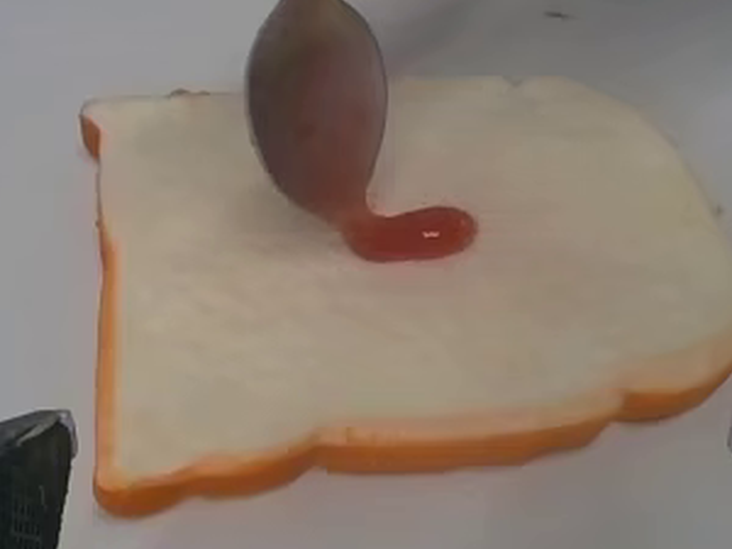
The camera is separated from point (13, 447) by 0.085 m.
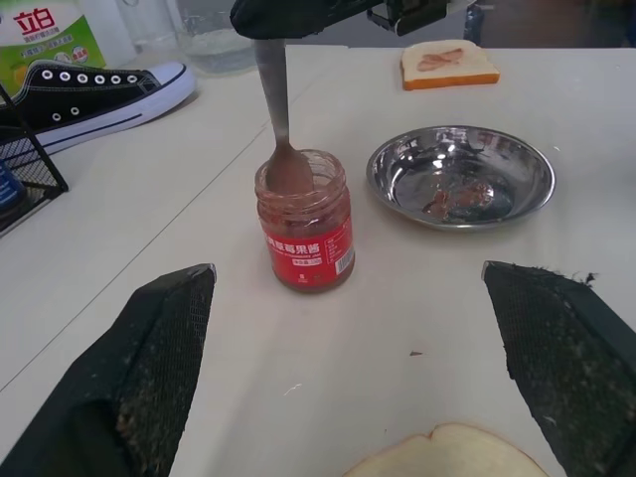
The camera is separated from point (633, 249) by 0.255 m.
